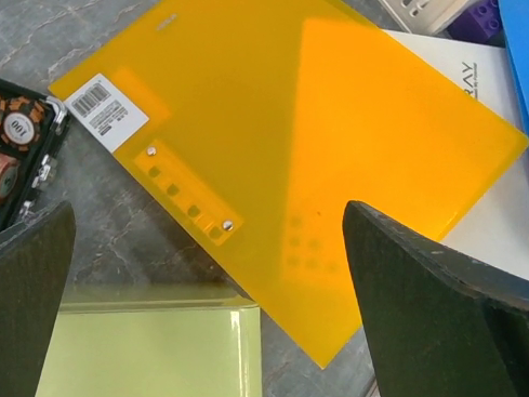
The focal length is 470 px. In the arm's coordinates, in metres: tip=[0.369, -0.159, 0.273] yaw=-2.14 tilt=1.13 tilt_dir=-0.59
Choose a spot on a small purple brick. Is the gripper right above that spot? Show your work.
Small purple brick: at (475, 28)
Spot straight below the gripper: (202, 246)
Gap right in the image ≈ 0.250 m
Gap up in the image ≈ 0.193 m
Image right, in the arm's axes = (cos(yaw), sin(yaw)) = (cos(-2.14), sin(-2.14)) = (-0.539, -0.842)
Image up, in the arm's axes = (-sin(yaw), cos(yaw)) = (0.842, -0.539)
Move = gap right · image right + gap up · image up = 0.250 · (-0.539, -0.842) + 0.193 · (0.842, -0.539) = (0.028, -0.315) m
Goal = tip + move = (0.369, -0.159) + (0.028, -0.315) = (0.397, -0.474) m
Distance to move = √(0.028² + (-0.315)²) = 0.316 m
Lined up (within 0.02 m)? 0.316 ≥ 0.02, so no
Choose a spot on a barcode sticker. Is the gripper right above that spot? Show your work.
Barcode sticker: at (113, 118)
Spot straight below the gripper: (202, 246)
Gap right in the image ≈ -0.073 m
Gap up in the image ≈ 0.107 m
Image right, in the arm's axes = (cos(yaw), sin(yaw)) = (cos(-2.14), sin(-2.14)) = (-0.539, -0.842)
Image up, in the arm's axes = (-sin(yaw), cos(yaw)) = (0.842, -0.539)
Move = gap right · image right + gap up · image up = -0.073 · (-0.539, -0.842) + 0.107 · (0.842, -0.539) = (0.129, 0.004) m
Goal = tip + move = (0.369, -0.159) + (0.129, 0.004) = (0.498, -0.155) m
Distance to move = √(0.129² + 0.004²) = 0.129 m
Lined up (within 0.02 m)? 0.129 ≥ 0.02, so no
